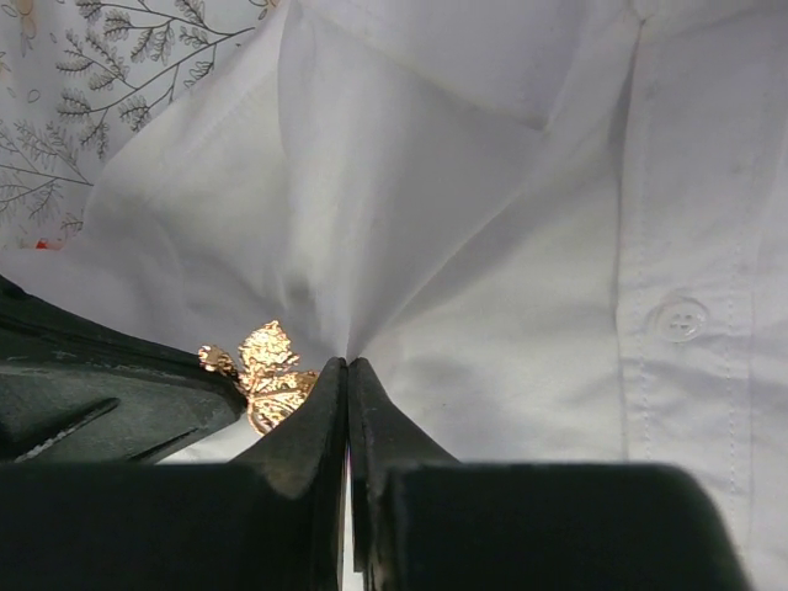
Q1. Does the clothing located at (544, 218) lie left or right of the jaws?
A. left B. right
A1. B. right

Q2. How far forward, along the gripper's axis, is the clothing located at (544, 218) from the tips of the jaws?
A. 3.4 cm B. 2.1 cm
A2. B. 2.1 cm

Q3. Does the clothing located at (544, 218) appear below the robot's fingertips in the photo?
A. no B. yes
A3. A. no

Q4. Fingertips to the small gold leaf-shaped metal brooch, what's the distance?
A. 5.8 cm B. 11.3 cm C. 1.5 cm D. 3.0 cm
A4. D. 3.0 cm

